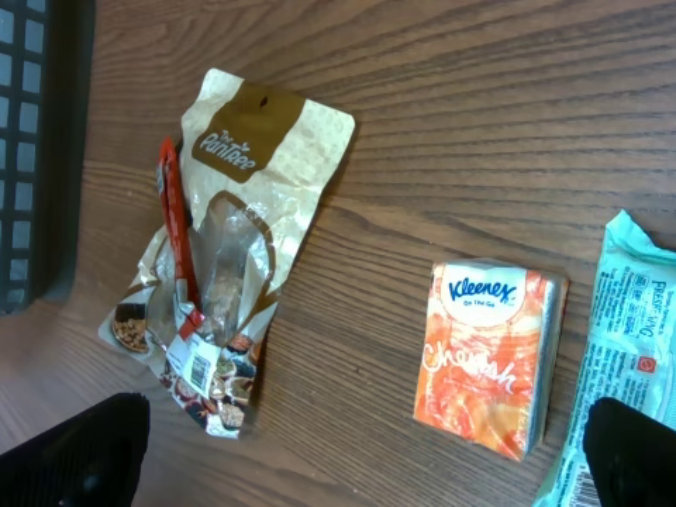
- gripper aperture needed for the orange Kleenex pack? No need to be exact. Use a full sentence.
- The orange Kleenex pack is roughly 5 centimeters across.
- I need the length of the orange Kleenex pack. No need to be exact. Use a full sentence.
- Measured along its longest side, the orange Kleenex pack is about 7 centimeters.
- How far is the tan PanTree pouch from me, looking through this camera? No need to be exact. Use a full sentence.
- The distance between the lens and the tan PanTree pouch is 28 centimeters.
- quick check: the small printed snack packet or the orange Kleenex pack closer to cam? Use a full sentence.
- Between the small printed snack packet and the orange Kleenex pack, the lens is nearest to the orange Kleenex pack.
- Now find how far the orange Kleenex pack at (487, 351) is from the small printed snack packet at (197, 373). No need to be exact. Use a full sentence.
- A string stretched from the small printed snack packet to the orange Kleenex pack would measure 20 centimeters.
